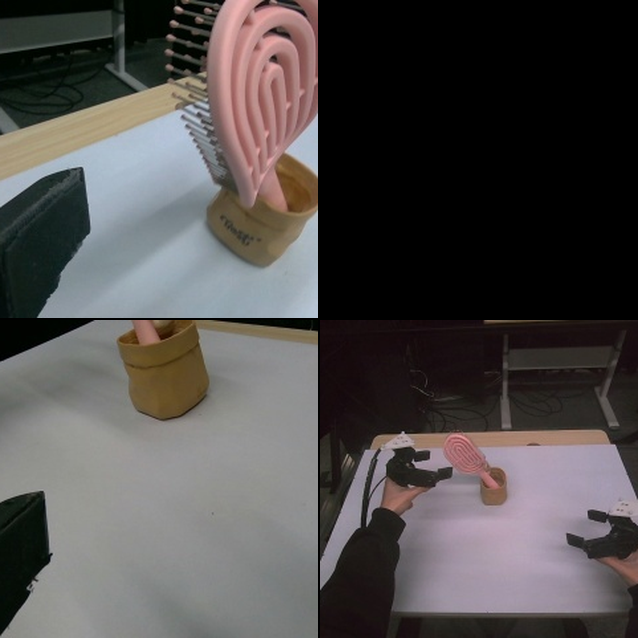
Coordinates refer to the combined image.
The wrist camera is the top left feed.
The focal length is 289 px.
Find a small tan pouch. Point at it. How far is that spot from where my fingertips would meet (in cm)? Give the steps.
Where the fingertips would meet: pixel (226, 177), depth ≈ 11.4 cm
Small tan pouch: pixel (266, 224), depth ≈ 21.7 cm
Ahead = object depth - fingertip depth = 21.7 - 11.4 = 10.3 cm
Right of the fingertips ≈ 3.9 cm
Down from the fingertips ≈ 4.2 cm
Distance = √(ahead² + right² + down²) = √(10.3² + 3.9² + 4.2²) = 11.8 cm
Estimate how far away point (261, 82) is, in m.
0.12
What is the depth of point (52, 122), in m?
0.39
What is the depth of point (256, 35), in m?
0.10
